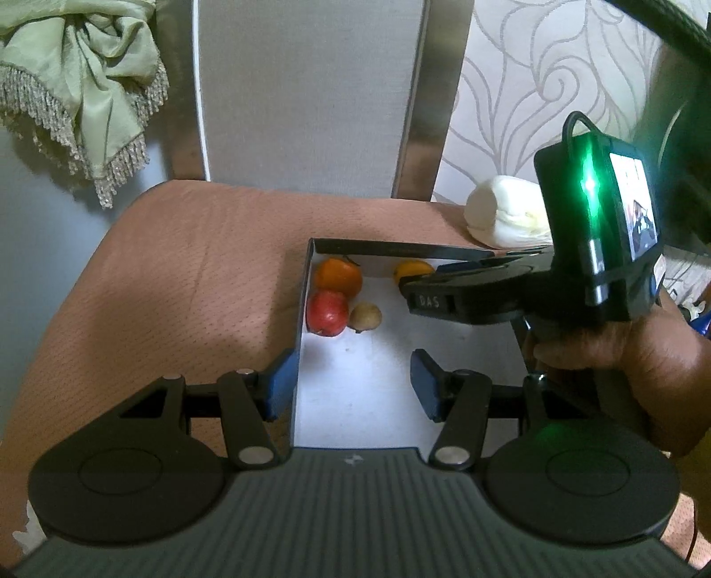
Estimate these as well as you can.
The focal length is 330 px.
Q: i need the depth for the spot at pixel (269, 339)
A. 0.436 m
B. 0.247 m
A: B.
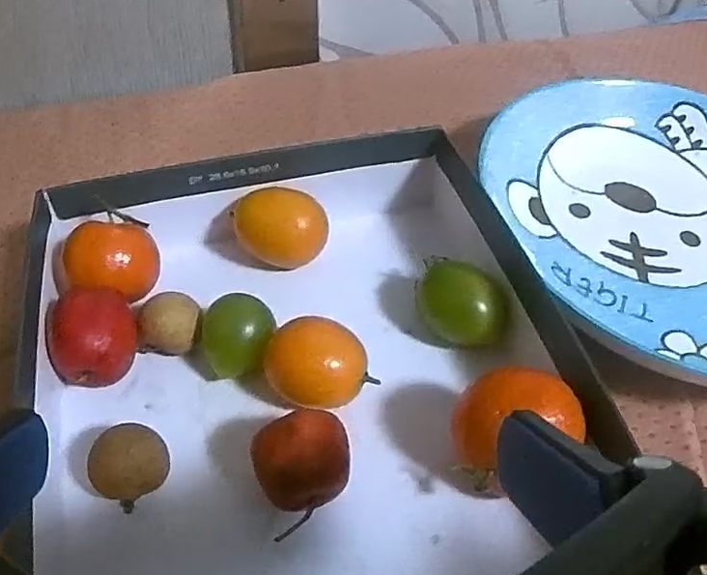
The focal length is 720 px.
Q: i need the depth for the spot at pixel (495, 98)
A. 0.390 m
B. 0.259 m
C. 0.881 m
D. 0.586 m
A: A.
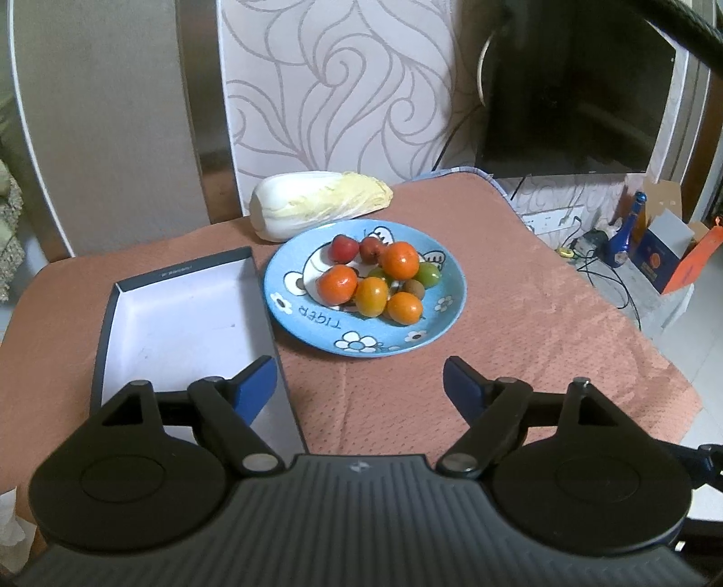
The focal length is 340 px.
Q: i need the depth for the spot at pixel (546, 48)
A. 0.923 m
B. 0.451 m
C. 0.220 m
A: B.
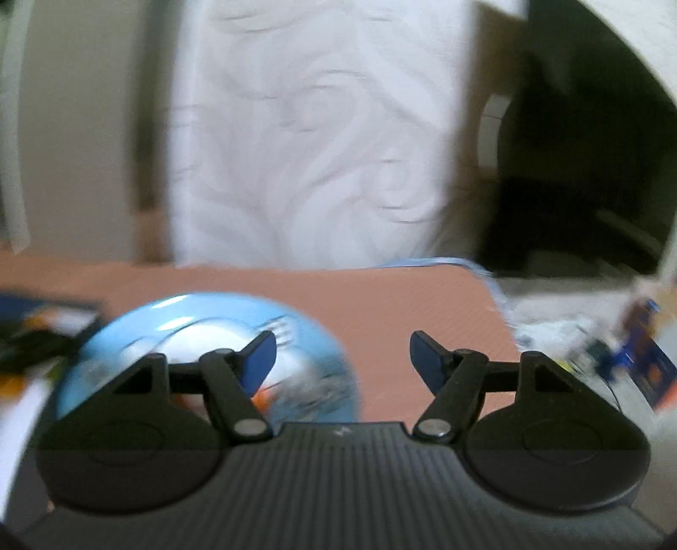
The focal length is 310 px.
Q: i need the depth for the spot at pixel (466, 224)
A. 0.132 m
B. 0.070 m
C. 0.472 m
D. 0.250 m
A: C.
